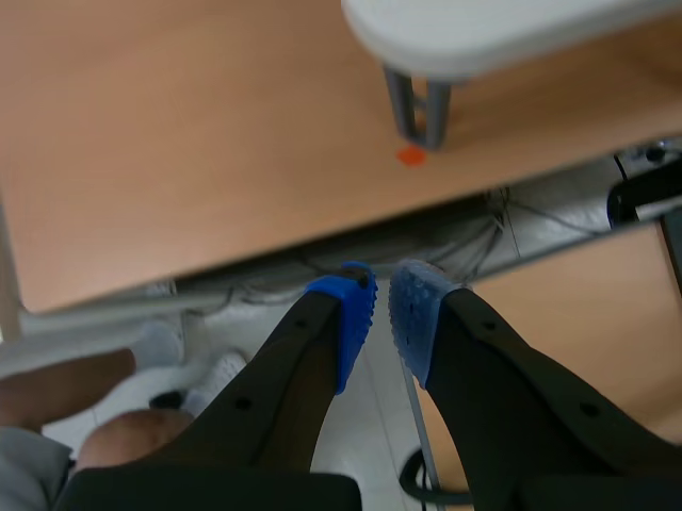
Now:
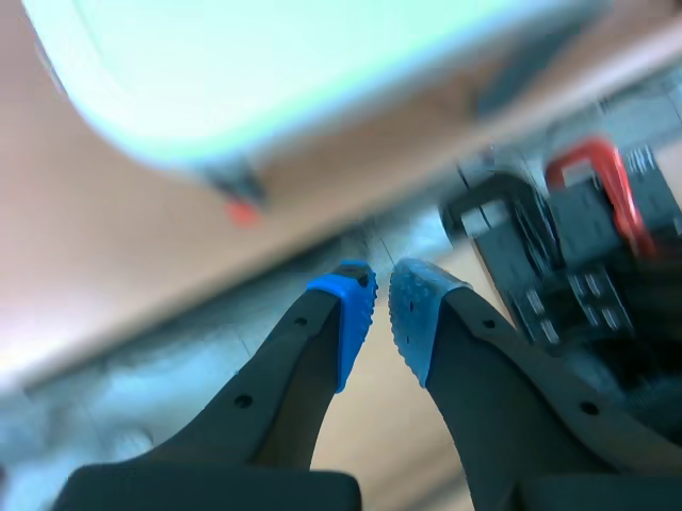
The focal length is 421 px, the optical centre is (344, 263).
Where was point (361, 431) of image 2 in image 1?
hidden
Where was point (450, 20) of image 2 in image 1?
out of view
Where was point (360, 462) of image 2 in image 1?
hidden
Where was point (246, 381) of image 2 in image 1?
on the gripper
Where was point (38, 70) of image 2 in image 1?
out of view
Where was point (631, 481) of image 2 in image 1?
on the gripper
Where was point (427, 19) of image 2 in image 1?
out of view
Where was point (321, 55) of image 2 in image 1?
out of view
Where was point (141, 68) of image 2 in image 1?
out of view
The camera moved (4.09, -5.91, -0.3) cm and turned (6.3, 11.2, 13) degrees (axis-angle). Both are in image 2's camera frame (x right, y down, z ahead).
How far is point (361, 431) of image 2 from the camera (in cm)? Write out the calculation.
Match in image 1: hidden, so can't triangulate
Depth by eye ≈ 39.6 cm
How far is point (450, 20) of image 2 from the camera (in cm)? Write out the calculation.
Match in image 1: out of view, so can't triangulate
Depth by eye ≈ 19.1 cm
